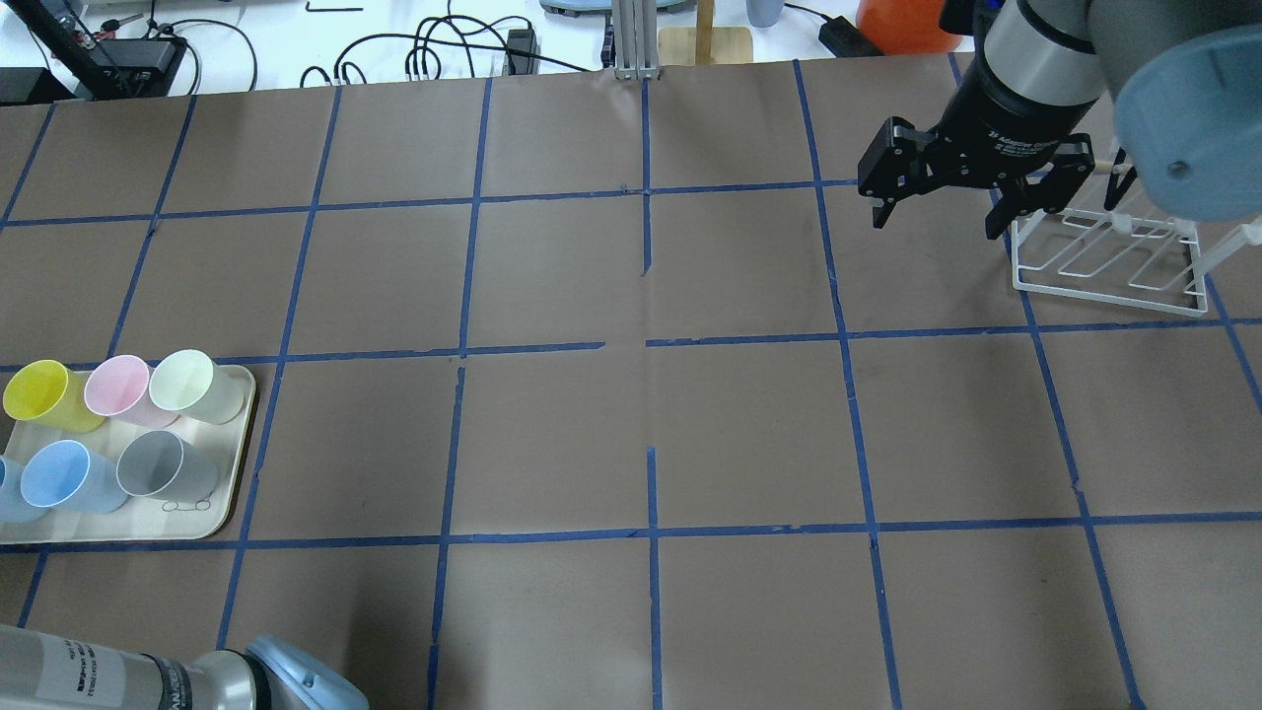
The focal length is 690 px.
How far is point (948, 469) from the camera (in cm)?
79.7
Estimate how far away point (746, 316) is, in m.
0.894
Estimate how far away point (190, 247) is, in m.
0.989
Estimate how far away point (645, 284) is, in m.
0.918
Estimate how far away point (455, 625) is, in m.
0.757
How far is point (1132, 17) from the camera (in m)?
0.285
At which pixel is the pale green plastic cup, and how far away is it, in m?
(188, 382), 0.850 m
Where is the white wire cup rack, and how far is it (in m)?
(1138, 261), 0.888 m
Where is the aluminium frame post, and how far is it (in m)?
(636, 22), 0.971 m
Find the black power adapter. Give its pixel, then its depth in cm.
(842, 37), 115.6 cm
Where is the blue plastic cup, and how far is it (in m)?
(60, 473), 0.803 m
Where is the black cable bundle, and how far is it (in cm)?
(516, 41), 121.5 cm
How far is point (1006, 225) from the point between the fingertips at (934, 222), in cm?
5.3
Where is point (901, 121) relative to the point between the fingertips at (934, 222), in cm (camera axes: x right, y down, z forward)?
-6.1, -5.3, -8.8
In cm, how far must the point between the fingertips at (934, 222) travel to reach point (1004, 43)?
19.6
